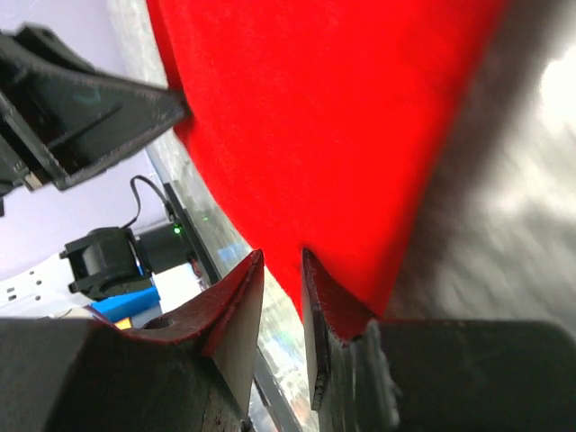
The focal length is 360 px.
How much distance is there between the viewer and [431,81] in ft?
0.21

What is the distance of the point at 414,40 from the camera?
0.07 meters

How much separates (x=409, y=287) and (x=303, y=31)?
0.08m

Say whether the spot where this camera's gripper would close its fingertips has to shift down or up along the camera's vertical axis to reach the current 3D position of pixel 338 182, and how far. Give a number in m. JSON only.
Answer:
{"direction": "up", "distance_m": 0.028}

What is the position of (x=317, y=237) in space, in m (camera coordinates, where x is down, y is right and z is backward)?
(0.009, 0.008, -0.134)

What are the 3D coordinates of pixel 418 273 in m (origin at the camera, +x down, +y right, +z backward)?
(0.015, 0.032, -0.093)

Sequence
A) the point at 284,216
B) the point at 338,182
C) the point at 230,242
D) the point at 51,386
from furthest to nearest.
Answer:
the point at 230,242, the point at 284,216, the point at 338,182, the point at 51,386

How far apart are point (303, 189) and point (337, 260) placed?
2.8 cm

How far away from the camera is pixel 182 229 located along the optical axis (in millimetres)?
494

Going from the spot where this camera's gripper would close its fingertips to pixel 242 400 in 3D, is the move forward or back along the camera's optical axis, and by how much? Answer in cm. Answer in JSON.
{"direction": "back", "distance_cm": 3.6}

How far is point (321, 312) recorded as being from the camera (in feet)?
0.28

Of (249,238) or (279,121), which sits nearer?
(279,121)

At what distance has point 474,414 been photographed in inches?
1.12

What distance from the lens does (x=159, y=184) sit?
0.64 m

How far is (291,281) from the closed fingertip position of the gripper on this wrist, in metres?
0.03

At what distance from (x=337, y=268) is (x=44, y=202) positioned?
724mm

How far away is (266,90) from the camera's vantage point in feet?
0.41

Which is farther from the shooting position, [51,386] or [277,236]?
[277,236]

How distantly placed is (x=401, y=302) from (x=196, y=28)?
0.468ft

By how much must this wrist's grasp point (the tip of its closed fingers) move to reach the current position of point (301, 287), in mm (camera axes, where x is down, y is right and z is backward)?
(14, 8, -7)

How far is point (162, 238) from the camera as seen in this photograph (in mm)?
479

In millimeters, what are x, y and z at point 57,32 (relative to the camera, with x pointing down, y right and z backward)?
(-265, -348, -511)

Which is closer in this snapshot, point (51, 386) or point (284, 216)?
point (51, 386)

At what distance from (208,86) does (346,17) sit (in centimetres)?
11.0

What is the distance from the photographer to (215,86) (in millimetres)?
165

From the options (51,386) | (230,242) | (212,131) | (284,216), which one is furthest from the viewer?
(230,242)

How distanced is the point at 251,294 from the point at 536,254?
3.25 inches
